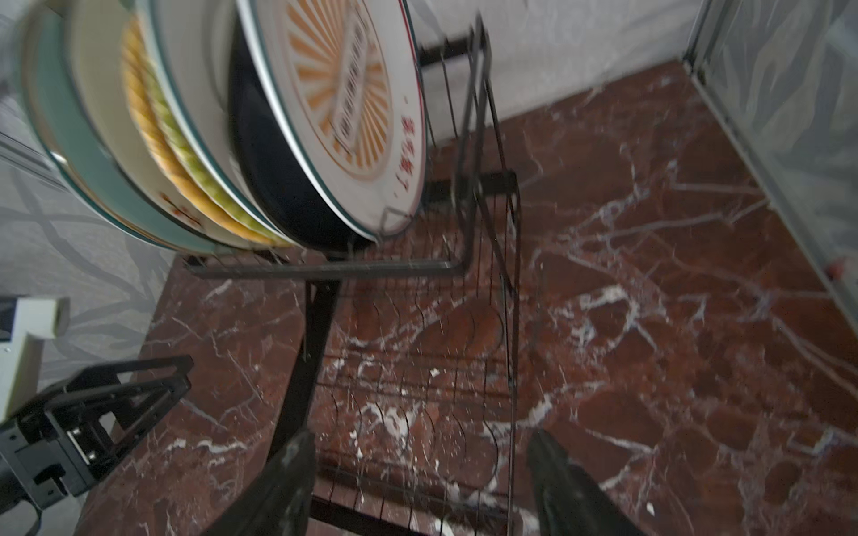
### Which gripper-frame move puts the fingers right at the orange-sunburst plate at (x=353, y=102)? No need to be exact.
The fingertips need to go 4 centimetres to the left, 9 centimetres up and 17 centimetres forward.

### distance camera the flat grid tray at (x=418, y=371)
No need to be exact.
Its depth is about 41 centimetres.

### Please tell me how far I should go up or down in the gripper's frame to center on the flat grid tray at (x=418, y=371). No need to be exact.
The up/down move of the end effector in its own frame that lines it up with the flat grid tray at (x=418, y=371) is 22 centimetres down.

